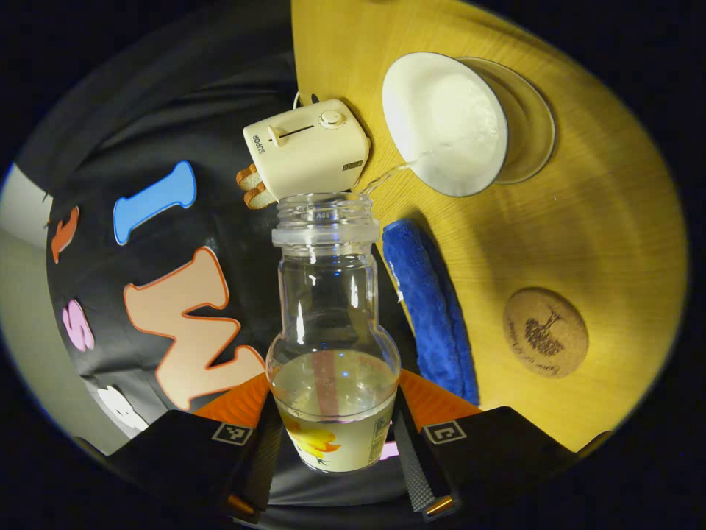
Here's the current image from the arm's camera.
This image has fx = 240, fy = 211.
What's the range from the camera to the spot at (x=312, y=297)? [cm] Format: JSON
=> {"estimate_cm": 8.4}
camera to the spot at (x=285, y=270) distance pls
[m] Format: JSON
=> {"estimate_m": 0.084}
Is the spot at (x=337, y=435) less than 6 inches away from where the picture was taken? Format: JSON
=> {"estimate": true}
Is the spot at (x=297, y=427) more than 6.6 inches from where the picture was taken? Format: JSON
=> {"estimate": false}
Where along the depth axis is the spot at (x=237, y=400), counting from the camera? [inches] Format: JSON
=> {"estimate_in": 3.3}
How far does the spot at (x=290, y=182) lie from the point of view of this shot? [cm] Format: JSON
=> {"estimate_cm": 35.1}
